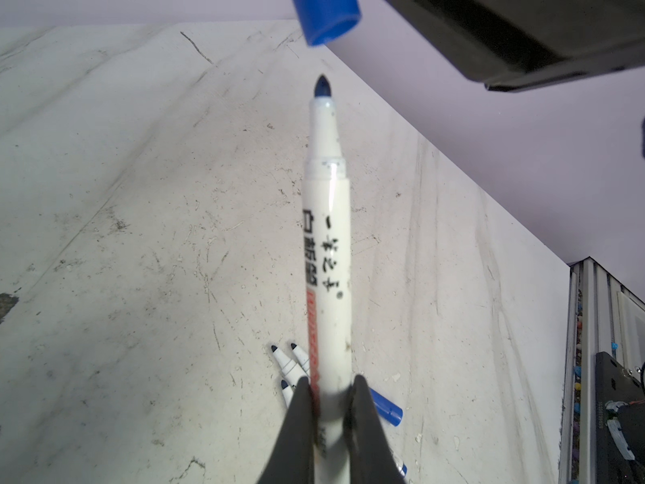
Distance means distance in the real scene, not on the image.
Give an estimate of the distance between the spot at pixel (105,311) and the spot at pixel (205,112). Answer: 23.9 cm
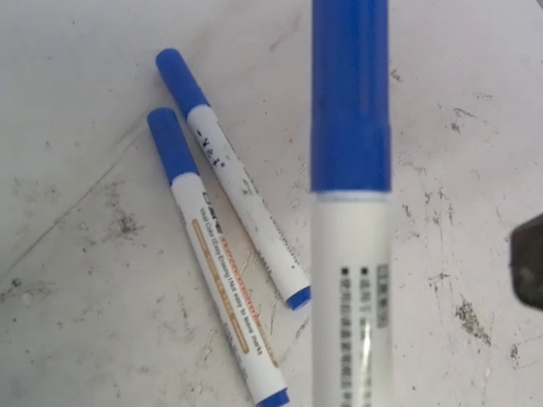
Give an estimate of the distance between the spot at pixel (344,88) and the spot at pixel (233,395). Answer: 15.5 cm
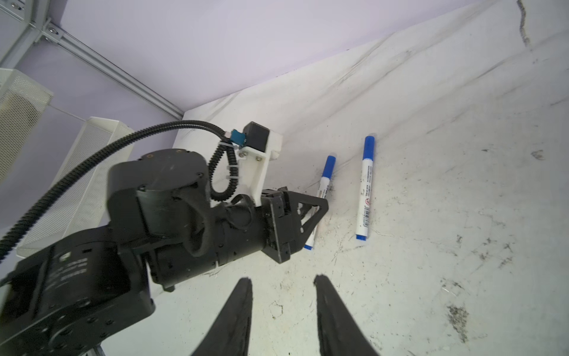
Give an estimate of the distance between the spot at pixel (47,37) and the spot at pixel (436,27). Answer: 85.5 cm
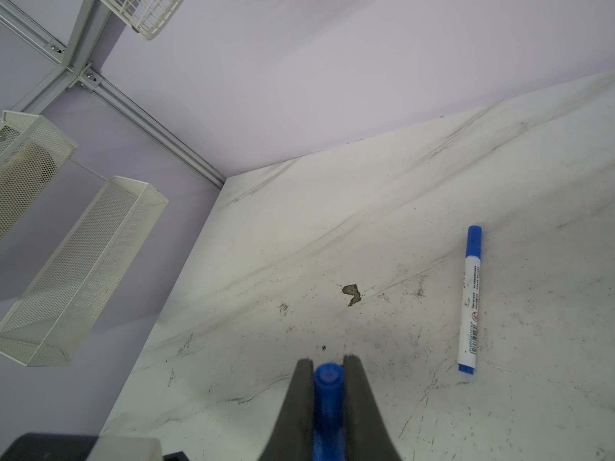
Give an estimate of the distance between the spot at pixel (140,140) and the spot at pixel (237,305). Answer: 48.9 cm
